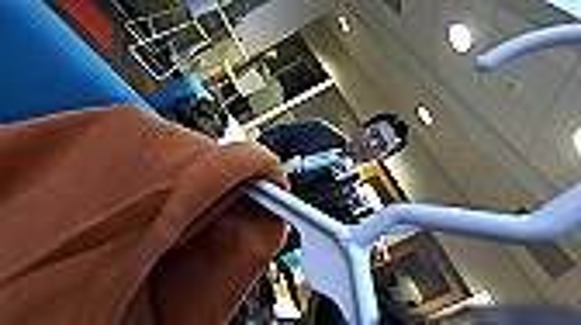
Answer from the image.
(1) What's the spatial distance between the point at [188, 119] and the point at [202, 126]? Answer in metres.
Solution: 0.09 metres
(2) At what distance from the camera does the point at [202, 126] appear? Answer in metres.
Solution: Roughly 1.87 metres from the viewpoint.
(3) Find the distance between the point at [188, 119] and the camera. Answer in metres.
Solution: Looks like 1.83 metres.
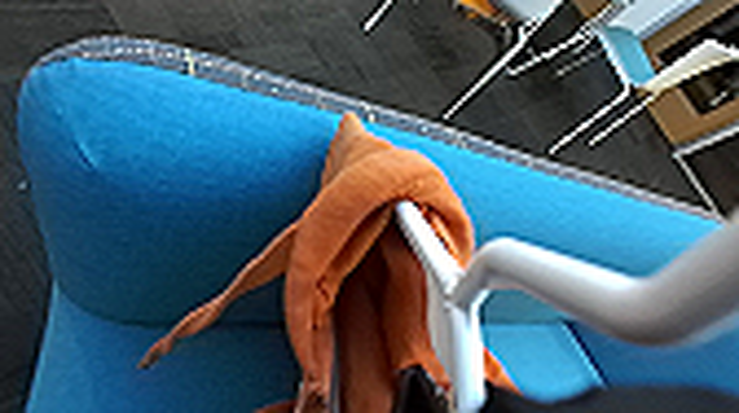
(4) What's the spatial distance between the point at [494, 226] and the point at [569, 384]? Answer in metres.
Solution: 0.69 metres
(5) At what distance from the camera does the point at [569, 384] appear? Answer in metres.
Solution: Roughly 0.90 metres from the viewpoint.
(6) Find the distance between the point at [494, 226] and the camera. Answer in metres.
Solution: Looks like 0.41 metres.
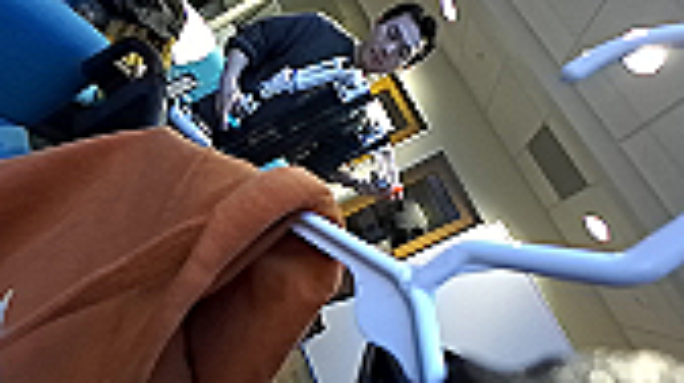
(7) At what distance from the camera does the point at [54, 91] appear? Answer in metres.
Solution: Roughly 0.87 metres from the viewpoint.
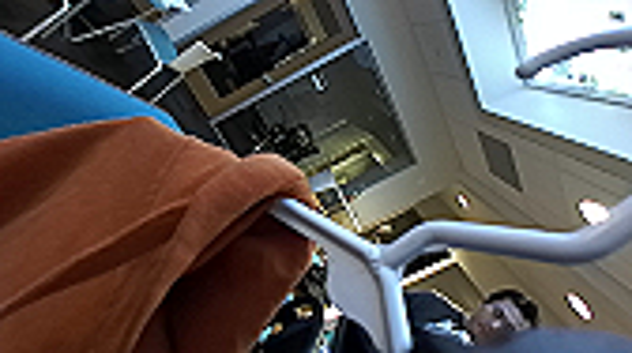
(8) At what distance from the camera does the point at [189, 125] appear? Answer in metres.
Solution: Roughly 3.12 metres from the viewpoint.
